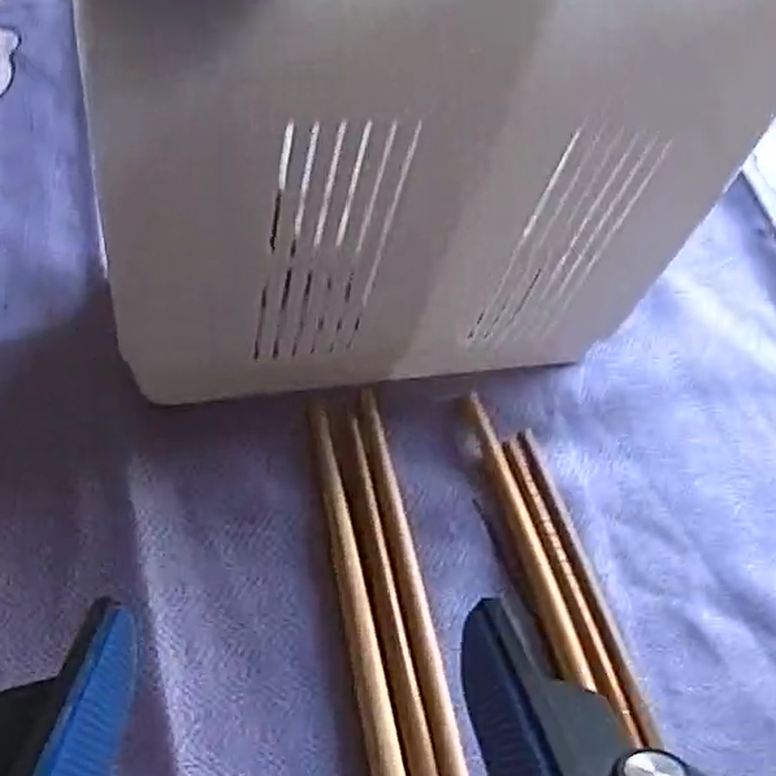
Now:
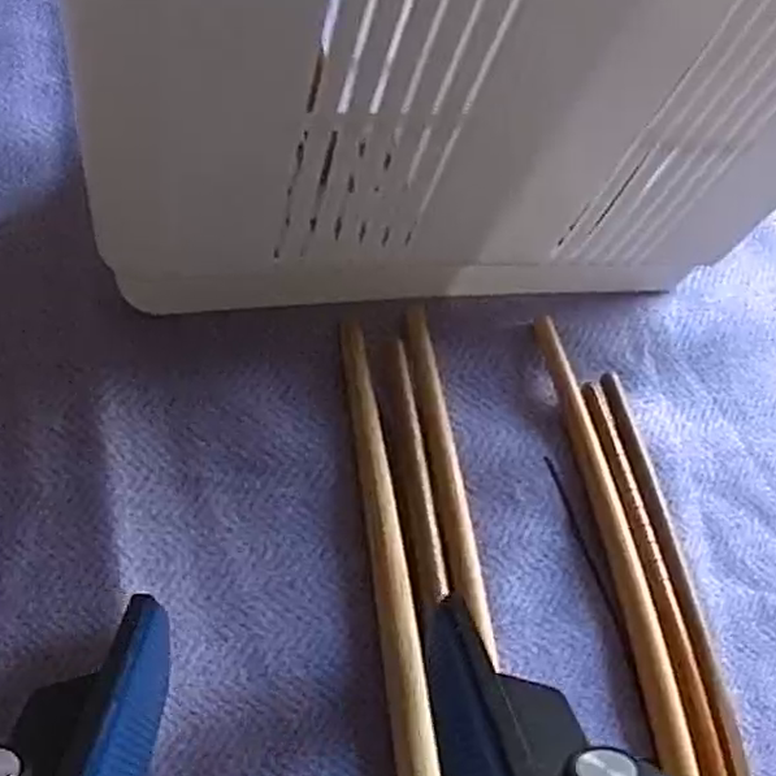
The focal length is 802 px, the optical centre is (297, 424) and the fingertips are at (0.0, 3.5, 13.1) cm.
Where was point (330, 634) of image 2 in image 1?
[309, 638]
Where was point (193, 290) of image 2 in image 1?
[195, 385]
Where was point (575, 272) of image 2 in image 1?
[489, 354]
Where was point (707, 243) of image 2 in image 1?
[599, 322]
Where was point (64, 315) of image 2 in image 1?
[96, 403]
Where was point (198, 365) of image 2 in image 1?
[201, 442]
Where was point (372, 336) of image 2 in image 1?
[333, 414]
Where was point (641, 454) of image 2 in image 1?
[552, 493]
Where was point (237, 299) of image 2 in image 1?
[228, 391]
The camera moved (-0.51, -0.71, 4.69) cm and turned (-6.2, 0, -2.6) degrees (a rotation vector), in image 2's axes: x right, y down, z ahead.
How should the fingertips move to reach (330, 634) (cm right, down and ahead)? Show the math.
Same point in image 1: (309, 638)
Lens distortion: small
Corrected for the turn = (309, 638) rotated by (6.2, 0, 2.6) degrees = (301, 548)
Disparity in y = 548 − 634 = -86 px
Pixels from centre = 548 − 424 = 124 px
Depth = (focal length × move down − pixels from centre × move ahead) ÷ disparity = (802 × (-0.71) − 124 × 4.69) ÷ (-86) = (-569.42 − 581.56) ÷ (-86) = -1150.98 ÷ (-86) = 13.4 cm
Right of the camera = (x − centre x) × depth ÷ focal length = (330 − 297) × 13.4 ÷ 802 = 0.6 cm
Down from the camera = (y − centre y) × depth ÷ focal length = (634 − 424) × 13.4 ÷ 802 = 3.5 cm
Offset = (right, down, depth) − fingertips = (0.6, 3.5, 13.4) − (0.0, 3.5, 13.1) = (0.6, 0.0, 0.3) cm
Between the fingers? yes
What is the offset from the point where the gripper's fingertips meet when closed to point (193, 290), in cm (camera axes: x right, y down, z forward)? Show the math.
Same point in image 1: (195, 385)
Lens distortion: small
Corrected for the turn = (195, 385) rotated by (6.2, 0, 2.6) degrees = (198, 293)
Disparity in x = 198 − 193 = 5 px, too small to triangulate
Estimated depth ≈ 14.4 cm
Right of the camera = (x − centre x) × depth ÷ focal length = (193 − 297) × 14.4 ÷ 802 = -1.9 cm
Down from the camera = (y − centre y) × depth ÷ focal length = (290 − 424) × 14.4 ÷ 802 = -2.4 cm
Offset = (right, down, depth) − fingertips = (-1.9, -2.4, 14.4) − (0.0, 3.5, 13.1) = (-1.9, -5.9, 1.3) cm
Between the fingers? no
